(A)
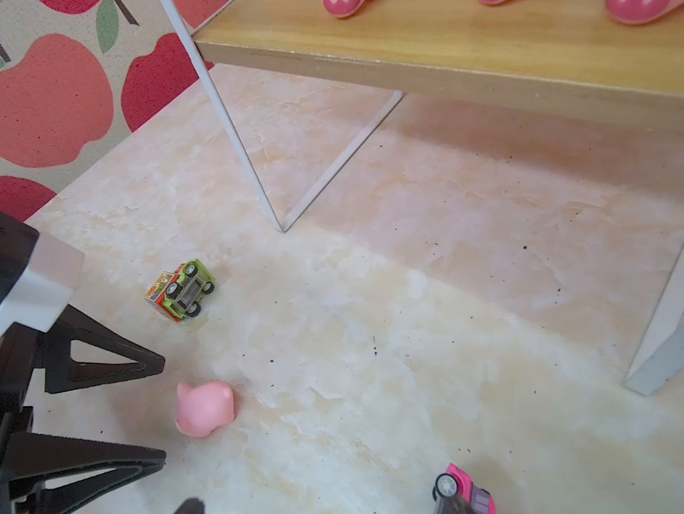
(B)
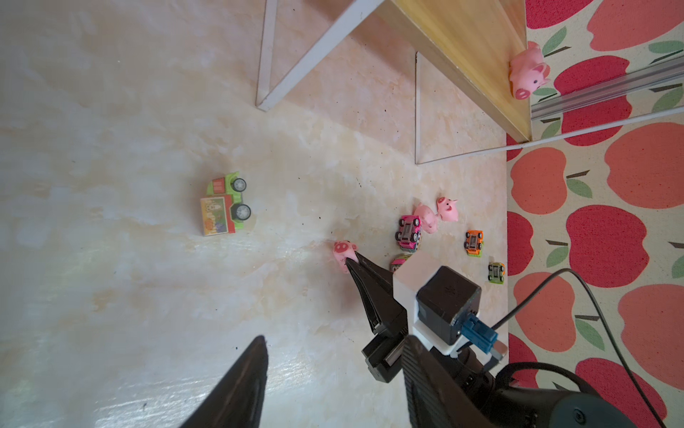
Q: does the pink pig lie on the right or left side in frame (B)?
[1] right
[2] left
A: 1
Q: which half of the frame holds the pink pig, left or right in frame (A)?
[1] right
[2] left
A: 2
